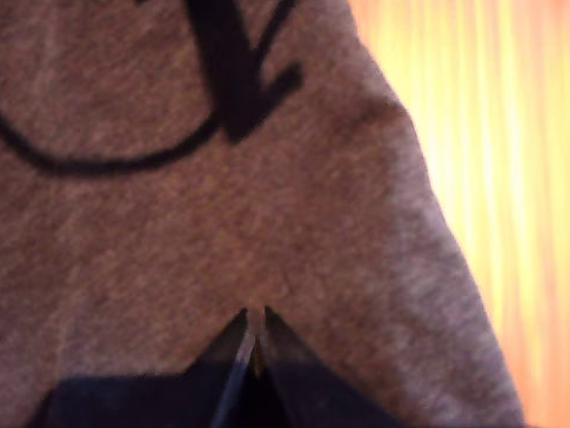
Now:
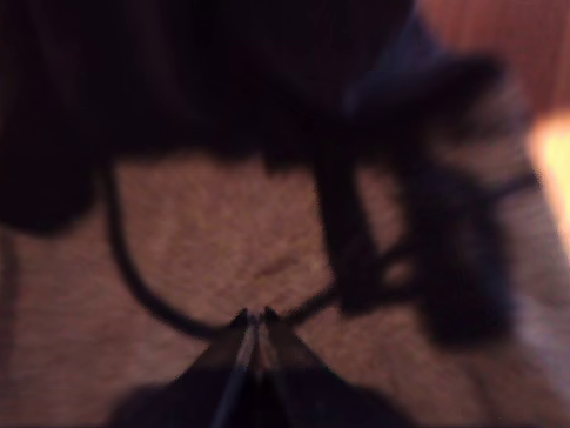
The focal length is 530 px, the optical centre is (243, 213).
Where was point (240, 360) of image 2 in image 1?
on the gripper
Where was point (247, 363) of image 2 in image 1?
on the gripper
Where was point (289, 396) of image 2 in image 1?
on the gripper
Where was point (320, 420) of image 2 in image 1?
on the gripper
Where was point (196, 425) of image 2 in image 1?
on the gripper
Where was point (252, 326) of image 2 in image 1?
on the gripper
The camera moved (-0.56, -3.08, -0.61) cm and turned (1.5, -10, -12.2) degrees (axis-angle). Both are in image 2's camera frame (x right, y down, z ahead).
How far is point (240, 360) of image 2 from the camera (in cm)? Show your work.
Match in image 1: it moves with the camera, so can't triangulate
Depth by eye ≈ 10.2 cm
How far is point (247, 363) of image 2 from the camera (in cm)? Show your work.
Match in image 1: it moves with the camera, so can't triangulate
Depth by eye ≈ 10.7 cm
